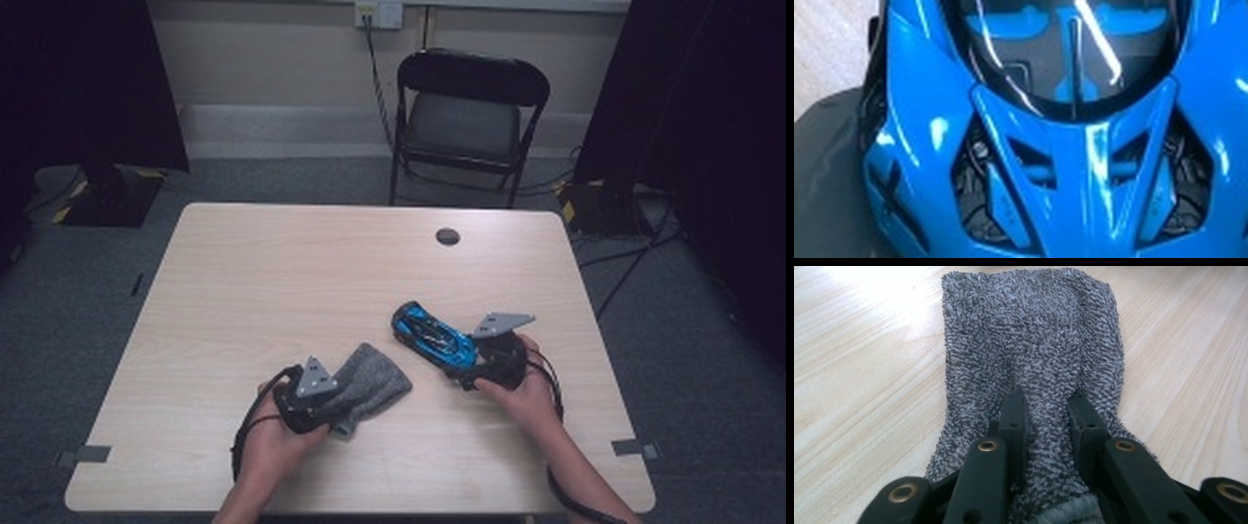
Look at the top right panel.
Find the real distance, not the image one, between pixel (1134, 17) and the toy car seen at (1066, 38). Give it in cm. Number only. 1.1
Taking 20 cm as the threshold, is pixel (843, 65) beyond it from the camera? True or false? False
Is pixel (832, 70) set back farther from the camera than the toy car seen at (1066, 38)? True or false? True
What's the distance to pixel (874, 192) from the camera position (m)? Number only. 0.077
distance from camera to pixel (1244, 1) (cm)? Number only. 8.5
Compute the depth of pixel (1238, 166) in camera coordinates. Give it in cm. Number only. 7.5
